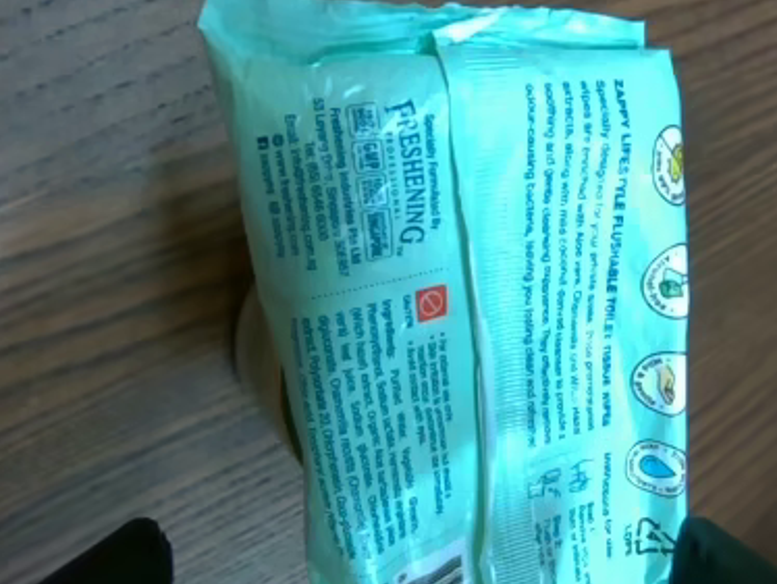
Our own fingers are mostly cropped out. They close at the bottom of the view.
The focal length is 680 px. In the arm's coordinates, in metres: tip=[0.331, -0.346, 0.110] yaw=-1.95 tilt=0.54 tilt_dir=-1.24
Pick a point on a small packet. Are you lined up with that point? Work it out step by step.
Small packet: at (460, 156)
Spot straight below the gripper: (370, 522)
Gap right in the picture ≈ 0.011 m
Gap up in the picture ≈ 0.057 m
Picture right, in the arm's axes = (cos(yaw), sin(yaw)) = (cos(-1.95), sin(-1.95)) = (-0.370, -0.929)
Picture up, in the arm's axes = (-sin(yaw), cos(yaw)) = (0.929, -0.370)
Move = gap right × picture right + gap up × picture up = 0.011 × (-0.370, -0.929) + 0.057 × (0.929, -0.370) = (0.049, -0.031) m
Target = tip + move = (0.331, -0.346) + (0.049, -0.031) = (0.380, -0.377) m
Distance to move = √(0.049² + (-0.031)²) = 0.058 m
Lined up (within 0.02 m)? 0.058 ≥ 0.02, so no
